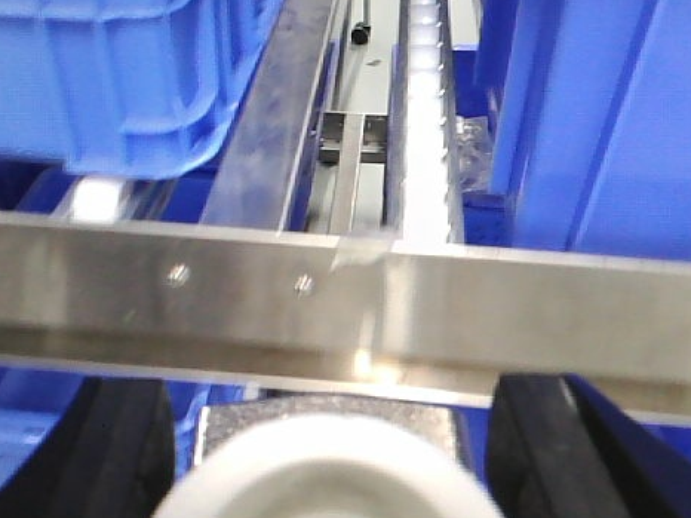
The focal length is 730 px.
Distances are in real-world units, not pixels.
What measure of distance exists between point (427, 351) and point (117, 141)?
0.18m

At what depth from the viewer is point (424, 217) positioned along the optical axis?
351 mm

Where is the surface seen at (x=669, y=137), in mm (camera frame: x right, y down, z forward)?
(128, -48, 293)

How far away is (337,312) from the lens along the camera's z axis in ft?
1.07

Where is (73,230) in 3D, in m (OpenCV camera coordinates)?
(-0.120, -0.012, 0.320)

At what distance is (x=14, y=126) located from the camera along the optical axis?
369 mm

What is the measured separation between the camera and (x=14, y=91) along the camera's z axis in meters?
0.36

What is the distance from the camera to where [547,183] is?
31.6 cm

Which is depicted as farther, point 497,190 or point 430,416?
point 497,190

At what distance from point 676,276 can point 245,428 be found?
0.25 meters

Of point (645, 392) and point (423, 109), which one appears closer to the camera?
point (645, 392)

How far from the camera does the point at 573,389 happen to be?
4.04 inches

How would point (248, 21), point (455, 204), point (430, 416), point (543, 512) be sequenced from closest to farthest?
1. point (543, 512)
2. point (430, 416)
3. point (455, 204)
4. point (248, 21)

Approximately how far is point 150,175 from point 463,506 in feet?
1.01

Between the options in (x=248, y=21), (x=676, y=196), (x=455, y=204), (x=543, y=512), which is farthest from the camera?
(x=248, y=21)

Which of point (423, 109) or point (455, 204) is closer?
point (455, 204)

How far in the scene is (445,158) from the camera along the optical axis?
0.40 metres

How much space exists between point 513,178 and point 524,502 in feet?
0.86

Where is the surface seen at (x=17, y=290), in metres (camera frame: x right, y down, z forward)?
(-0.156, 0.015, 0.345)

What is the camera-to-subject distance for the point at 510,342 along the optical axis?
0.33 meters

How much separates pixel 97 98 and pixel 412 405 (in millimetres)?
284

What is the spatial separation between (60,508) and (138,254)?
0.25 m

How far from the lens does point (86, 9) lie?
1.042ft
